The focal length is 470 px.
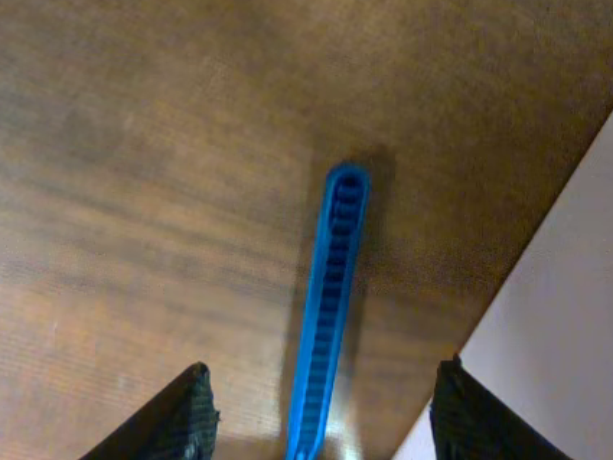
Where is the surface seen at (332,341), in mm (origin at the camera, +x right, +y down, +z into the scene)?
(8, 33, 140)

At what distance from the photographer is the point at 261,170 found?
0.422 feet

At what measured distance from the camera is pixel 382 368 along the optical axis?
0.149m

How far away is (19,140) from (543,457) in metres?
0.128

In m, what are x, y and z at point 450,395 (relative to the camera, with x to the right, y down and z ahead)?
(0.025, 0.029, 0.081)

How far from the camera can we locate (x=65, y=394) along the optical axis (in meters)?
0.135

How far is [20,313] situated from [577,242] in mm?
152

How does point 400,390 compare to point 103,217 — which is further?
point 400,390

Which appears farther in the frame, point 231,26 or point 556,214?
point 556,214

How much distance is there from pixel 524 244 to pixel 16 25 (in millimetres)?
152

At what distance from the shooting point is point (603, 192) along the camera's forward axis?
0.412 ft

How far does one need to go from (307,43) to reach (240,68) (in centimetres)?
1.9

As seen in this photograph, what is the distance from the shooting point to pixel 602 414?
9.8cm

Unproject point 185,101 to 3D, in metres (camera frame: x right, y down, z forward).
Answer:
(-0.031, -0.033, 0.122)

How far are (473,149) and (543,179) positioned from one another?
0.085 ft

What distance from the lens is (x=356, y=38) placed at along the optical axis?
0.124 metres

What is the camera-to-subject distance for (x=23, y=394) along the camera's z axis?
0.435 ft

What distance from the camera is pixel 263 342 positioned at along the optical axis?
140 millimetres

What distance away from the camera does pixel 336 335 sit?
139 millimetres

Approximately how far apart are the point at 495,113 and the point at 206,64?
3.27 inches
